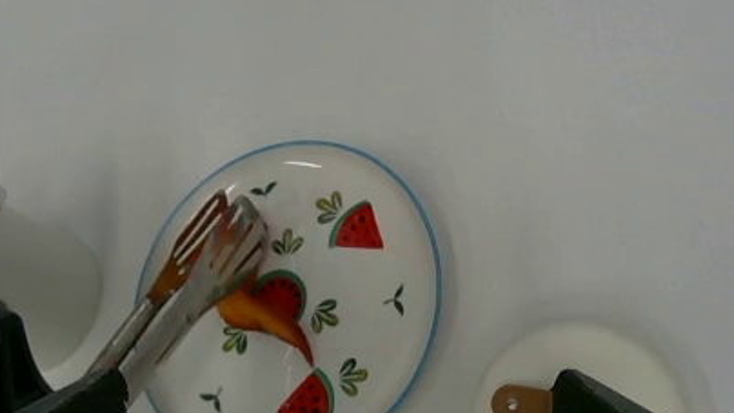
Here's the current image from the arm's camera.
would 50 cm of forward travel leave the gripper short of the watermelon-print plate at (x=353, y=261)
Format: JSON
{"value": false}
